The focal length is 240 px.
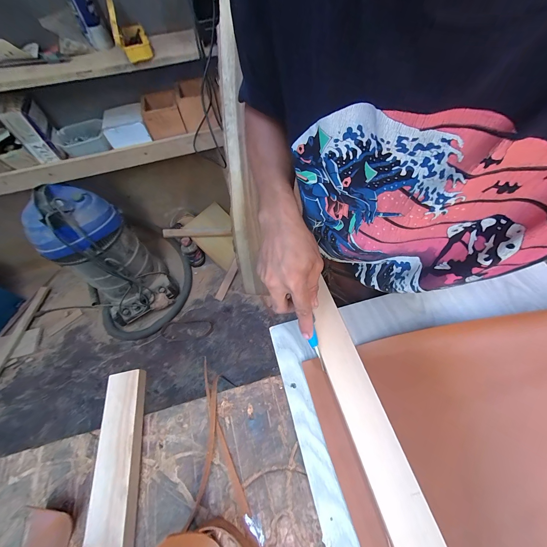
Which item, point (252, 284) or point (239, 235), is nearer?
point (239, 235)

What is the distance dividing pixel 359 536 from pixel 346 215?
349 millimetres

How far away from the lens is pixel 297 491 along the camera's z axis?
280mm

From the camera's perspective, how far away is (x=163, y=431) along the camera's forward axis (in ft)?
1.050

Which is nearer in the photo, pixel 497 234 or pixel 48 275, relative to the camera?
pixel 497 234

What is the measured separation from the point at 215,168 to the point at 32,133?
68.6 cm

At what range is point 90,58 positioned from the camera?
0.685 metres

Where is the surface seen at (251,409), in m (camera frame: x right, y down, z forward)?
(-0.030, 0.186, 0.327)

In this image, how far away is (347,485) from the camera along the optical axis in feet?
0.899

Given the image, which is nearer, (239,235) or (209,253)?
(239,235)

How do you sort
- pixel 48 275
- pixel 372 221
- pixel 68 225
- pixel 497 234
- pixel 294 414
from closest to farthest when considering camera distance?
1. pixel 497 234
2. pixel 372 221
3. pixel 294 414
4. pixel 68 225
5. pixel 48 275

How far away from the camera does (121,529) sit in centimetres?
25.8

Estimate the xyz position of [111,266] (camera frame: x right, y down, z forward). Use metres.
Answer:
(-0.724, -0.032, 1.071)

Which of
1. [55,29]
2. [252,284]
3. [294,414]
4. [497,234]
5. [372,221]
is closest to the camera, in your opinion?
[497,234]

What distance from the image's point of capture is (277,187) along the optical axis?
0.307 m

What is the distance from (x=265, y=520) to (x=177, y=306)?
118.6 cm

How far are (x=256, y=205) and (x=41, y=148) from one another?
0.750 m

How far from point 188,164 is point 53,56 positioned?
0.570 meters

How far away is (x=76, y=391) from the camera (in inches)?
46.59

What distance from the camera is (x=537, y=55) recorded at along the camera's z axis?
12.1cm

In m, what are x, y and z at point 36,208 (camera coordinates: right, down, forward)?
(-0.860, -0.236, 0.867)

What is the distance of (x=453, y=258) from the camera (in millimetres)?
255

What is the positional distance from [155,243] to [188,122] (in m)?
0.816
